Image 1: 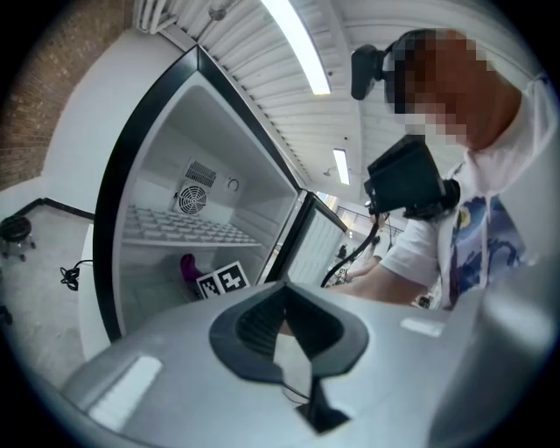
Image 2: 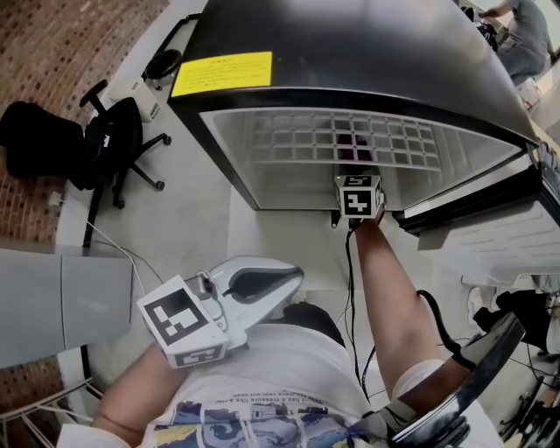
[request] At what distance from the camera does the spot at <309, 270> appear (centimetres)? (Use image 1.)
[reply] ~52.7 cm.
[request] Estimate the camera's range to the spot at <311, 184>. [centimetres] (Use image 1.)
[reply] ~419.0 cm.
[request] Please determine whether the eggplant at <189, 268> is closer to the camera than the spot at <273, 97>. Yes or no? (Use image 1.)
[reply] Yes.
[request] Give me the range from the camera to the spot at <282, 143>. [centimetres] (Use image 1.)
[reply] ~280.5 cm.
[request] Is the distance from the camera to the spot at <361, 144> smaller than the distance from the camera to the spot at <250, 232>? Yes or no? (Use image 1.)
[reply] No.
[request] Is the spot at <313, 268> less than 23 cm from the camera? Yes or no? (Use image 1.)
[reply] No.
